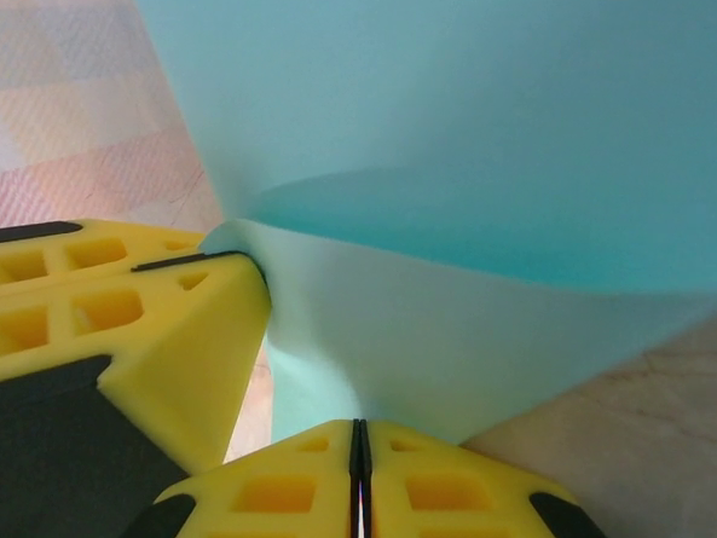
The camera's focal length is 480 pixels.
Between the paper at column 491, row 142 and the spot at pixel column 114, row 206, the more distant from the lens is the spot at pixel column 114, row 206.
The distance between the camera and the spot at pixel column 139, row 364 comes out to 6.7 cm.
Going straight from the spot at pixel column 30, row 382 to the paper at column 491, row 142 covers 6.6 cm.
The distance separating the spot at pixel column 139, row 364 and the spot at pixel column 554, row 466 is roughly 6.0 cm.
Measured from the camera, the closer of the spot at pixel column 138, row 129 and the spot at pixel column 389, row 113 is the spot at pixel column 389, row 113.
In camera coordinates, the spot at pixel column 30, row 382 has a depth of 6.2 cm.
